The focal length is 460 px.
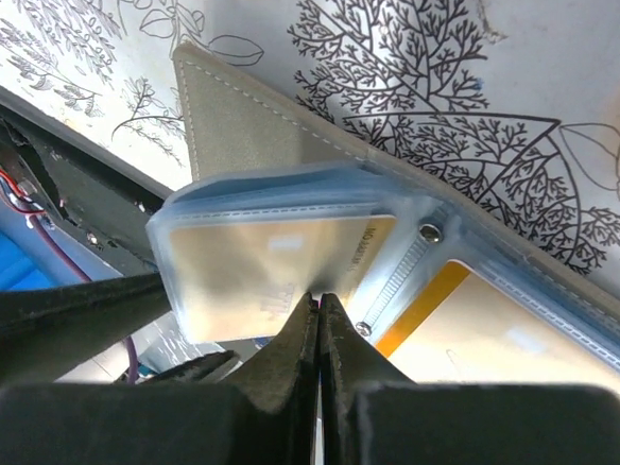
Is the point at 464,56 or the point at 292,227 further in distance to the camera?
the point at 292,227

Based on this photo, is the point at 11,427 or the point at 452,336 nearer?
the point at 11,427

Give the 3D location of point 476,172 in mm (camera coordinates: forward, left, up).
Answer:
(101, -37, 13)

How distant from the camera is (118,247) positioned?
1.040 ft

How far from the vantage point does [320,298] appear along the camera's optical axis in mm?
138

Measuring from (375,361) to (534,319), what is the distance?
0.141 feet

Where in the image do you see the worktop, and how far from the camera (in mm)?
(527, 83), 82 mm

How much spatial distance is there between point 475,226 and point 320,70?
5.1cm

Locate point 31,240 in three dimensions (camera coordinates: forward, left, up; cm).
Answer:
(56.3, 33.8, -1.0)

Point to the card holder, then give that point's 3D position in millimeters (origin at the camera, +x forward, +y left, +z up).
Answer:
(240, 124), at (137, 20, 32)

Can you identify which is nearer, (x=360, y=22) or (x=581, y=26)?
(x=581, y=26)

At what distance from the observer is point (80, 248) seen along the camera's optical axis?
1.334 ft

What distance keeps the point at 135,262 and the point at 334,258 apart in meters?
0.230

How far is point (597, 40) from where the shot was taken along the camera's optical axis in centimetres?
7.1

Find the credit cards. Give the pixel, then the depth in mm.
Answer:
[505, 342], 116 mm

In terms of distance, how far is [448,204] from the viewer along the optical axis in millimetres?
106

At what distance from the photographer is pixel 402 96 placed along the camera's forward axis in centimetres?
10.0

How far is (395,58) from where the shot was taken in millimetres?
95

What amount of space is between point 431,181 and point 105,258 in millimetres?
320

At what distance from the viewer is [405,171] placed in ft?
0.358
